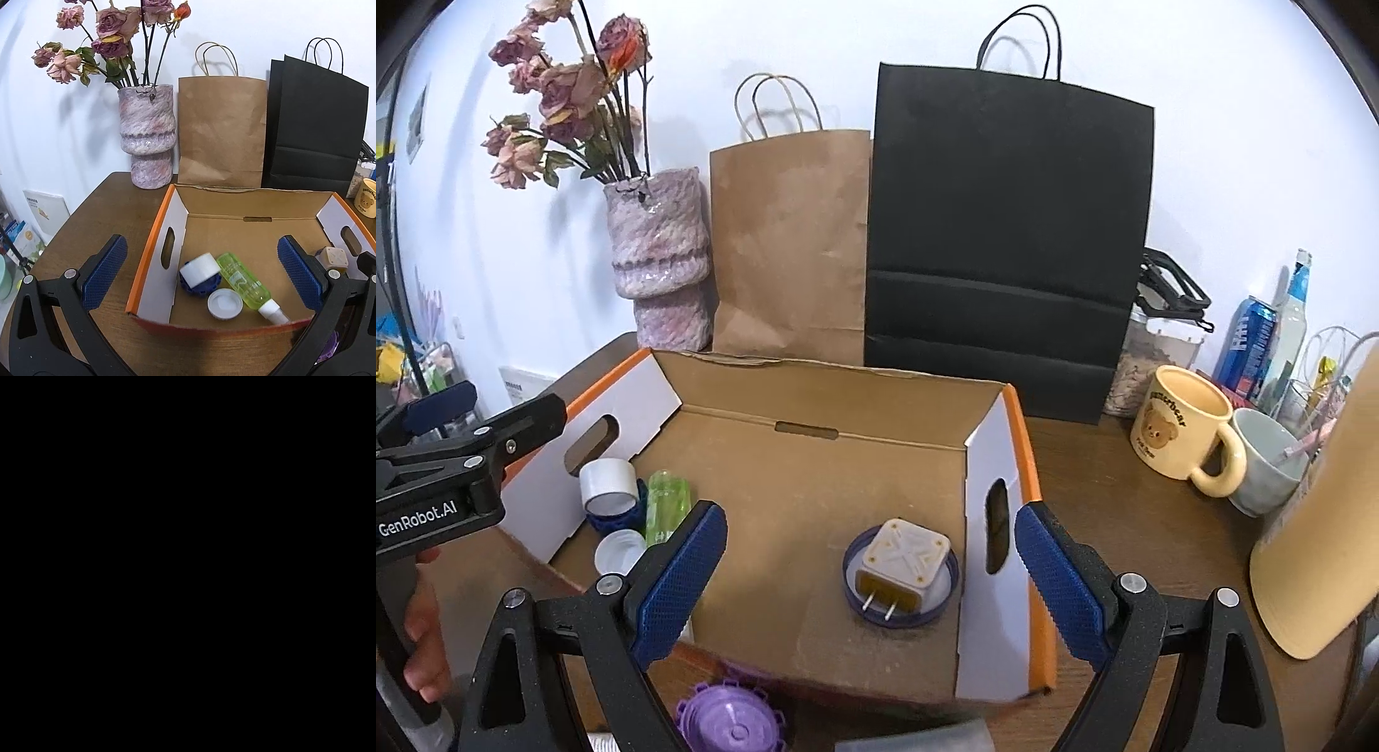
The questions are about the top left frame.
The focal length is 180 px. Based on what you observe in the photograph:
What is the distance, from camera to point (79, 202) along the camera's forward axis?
65.2cm

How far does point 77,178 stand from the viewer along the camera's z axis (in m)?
0.59

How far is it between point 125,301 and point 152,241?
9.8 centimetres

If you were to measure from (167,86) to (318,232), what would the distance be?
42.3 centimetres

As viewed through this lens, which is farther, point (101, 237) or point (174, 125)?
point (174, 125)

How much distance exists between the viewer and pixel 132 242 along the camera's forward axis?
28.3 cm

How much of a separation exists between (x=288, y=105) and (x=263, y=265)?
0.980ft

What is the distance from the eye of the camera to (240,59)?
1.092ft

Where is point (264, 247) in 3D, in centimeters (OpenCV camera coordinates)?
(12.4, 9.9, 26.3)

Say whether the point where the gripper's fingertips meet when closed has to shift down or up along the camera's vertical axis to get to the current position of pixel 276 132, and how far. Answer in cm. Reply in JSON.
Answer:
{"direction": "up", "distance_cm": 14.6}

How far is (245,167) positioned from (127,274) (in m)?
0.33

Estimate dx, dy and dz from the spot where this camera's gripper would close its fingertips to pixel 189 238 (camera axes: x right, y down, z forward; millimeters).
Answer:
(-8, 53, 156)

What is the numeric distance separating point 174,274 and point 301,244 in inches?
8.68

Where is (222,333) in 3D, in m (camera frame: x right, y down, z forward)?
(0.026, 0.122, 0.110)

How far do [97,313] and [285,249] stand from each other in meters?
0.23

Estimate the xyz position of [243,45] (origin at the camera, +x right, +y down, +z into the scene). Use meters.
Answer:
(0.127, -0.344, 0.312)

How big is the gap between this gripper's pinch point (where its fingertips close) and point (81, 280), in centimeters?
9.2

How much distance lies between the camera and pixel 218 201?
313mm

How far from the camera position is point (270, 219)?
319mm

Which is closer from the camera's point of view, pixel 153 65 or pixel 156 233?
pixel 156 233

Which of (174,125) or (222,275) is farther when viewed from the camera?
(174,125)

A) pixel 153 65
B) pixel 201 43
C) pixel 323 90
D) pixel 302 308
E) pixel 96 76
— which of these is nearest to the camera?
pixel 302 308

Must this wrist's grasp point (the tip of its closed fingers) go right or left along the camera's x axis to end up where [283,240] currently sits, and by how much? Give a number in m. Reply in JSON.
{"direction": "right", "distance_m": 0.049}

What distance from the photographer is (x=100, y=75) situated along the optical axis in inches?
15.62

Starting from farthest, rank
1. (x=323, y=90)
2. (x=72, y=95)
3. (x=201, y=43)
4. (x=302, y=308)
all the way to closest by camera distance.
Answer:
(x=72, y=95) > (x=201, y=43) > (x=323, y=90) > (x=302, y=308)

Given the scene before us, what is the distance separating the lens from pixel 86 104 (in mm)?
444

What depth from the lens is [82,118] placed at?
1.538 feet
